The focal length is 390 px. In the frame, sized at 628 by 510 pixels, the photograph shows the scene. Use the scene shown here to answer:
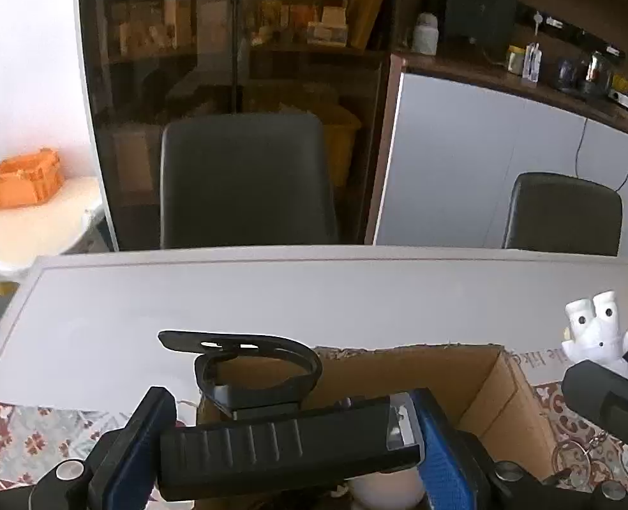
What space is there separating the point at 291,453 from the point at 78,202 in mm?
1405

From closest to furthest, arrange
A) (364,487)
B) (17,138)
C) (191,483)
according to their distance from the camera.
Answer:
(191,483) → (364,487) → (17,138)

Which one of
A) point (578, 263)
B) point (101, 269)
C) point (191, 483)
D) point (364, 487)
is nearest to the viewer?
point (191, 483)

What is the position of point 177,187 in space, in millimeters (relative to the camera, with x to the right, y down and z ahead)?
(-303, -155, 832)

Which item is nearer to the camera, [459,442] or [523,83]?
[459,442]

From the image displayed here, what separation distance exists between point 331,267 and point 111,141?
867mm

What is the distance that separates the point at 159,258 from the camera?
58.2 cm

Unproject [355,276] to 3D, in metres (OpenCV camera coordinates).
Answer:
(0.062, 0.032, 0.580)

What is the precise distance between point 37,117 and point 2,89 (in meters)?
0.219

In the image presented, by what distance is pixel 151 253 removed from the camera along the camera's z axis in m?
0.590

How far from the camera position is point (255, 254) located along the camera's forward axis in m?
0.604

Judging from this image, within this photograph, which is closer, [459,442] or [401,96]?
[459,442]

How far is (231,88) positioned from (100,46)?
409mm

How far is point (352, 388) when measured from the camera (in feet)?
0.956

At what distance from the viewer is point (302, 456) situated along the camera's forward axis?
0.087 m

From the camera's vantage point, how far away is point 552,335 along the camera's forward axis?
509 mm

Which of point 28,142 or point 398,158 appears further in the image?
point 28,142

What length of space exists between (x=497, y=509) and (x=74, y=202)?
1460 millimetres

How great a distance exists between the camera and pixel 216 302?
514mm

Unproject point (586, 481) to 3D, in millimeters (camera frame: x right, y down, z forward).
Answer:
(323, 248, 315)

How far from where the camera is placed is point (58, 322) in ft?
1.483

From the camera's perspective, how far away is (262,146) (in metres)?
0.856

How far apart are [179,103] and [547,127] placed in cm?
108.8
